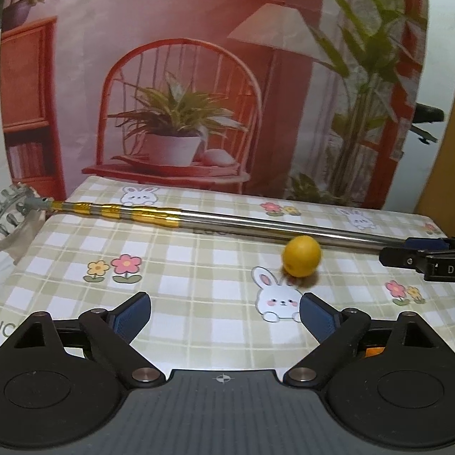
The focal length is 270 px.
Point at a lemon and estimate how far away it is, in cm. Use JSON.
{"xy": [303, 253], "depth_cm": 33.8}
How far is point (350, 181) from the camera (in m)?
0.756
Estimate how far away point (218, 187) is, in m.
0.740
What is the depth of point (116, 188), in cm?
51.5
